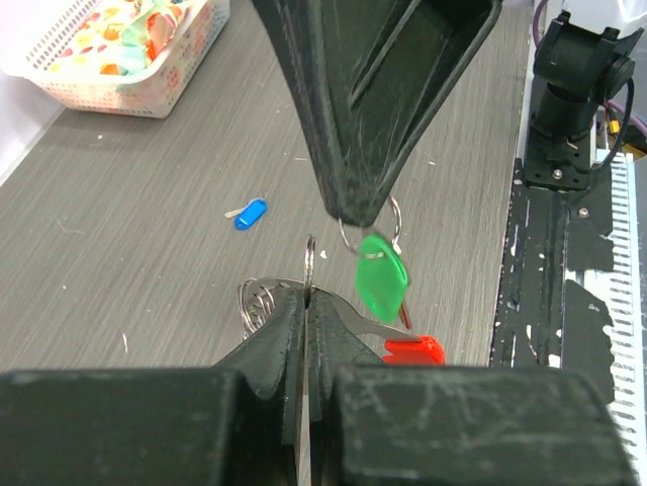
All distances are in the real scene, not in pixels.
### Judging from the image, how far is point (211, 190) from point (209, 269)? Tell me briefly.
Estimated: 12.1 cm.

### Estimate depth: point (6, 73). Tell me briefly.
Around 64.5 cm.

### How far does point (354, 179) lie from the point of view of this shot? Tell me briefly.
About 12.7 cm.

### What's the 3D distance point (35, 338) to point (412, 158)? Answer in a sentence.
It's about 50.2 cm.

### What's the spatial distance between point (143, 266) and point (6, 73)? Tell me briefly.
Straight line: 40.7 cm.

